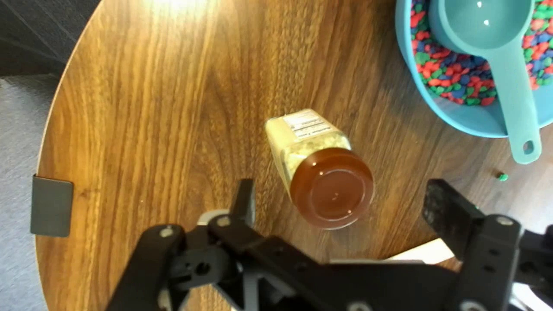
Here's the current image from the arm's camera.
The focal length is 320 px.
The image puts the point at (x=90, y=132) at a depth of 236 millimeters.
Seen from the camera, the point at (x=27, y=52) lies at a depth of 989 millimeters.
From the viewpoint of this photo, the point at (x=182, y=281) is 111 millimeters away.
A string stretched from the point at (x=182, y=281) to the point at (x=173, y=294) would measure 15 millimeters.
The distance between the camera and the point at (x=429, y=57) comes out to 231 millimeters.
